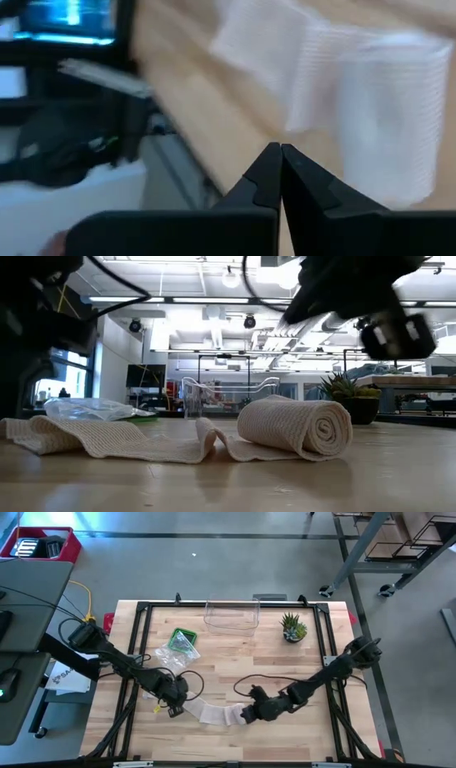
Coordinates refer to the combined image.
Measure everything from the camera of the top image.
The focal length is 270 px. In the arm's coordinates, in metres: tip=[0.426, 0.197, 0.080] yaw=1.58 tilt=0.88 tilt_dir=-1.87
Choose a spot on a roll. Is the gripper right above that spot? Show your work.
Roll: at (392, 124)
Going straight down, the gripper lands at: (380, 126)
Error right in the picture: about 0.007 m
Error up in the picture: about 0.002 m
Picture right, in the arm's axes = (cos(yaw), sin(yaw)) = (cos(1.58), sin(1.58)) = (-0.009, 1.000)
Picture up, in the arm's axes = (-sin(yaw), cos(yaw)) = (-1.000, -0.009)
Move = error right * picture right + error up * picture up = 0.007 * (-0.009, 1.000) + 0.002 * (-1.000, -0.009) = (-0.002, 0.007) m
Target = tip + move = (0.426, 0.197) + (-0.002, 0.007) = (0.424, 0.204) m
Length of the move = sqrt((-0.002)^2 + 0.007^2) = 0.007 m
Lined up (within 0.02 m)? 0.007 < 0.02, so yes
